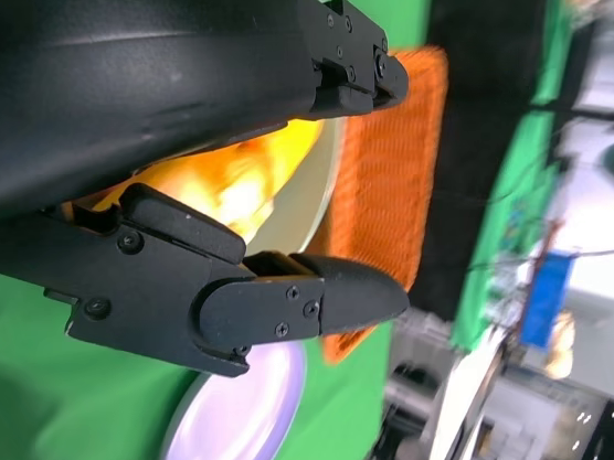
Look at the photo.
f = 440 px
**Give the depth of pixel (x=50, y=409) relative to the camera. I need it in mm.**
294 mm.

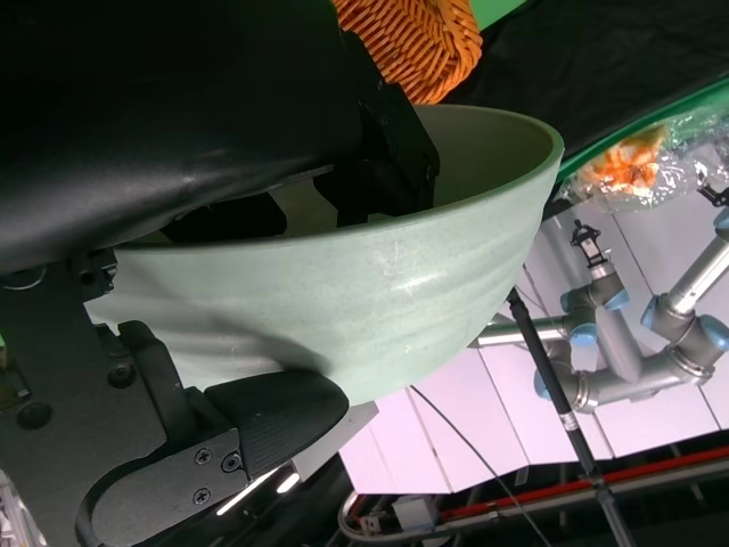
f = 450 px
**Give the depth of pixel (x=16, y=384) relative to the camera. I need it in mm.**
60 mm.

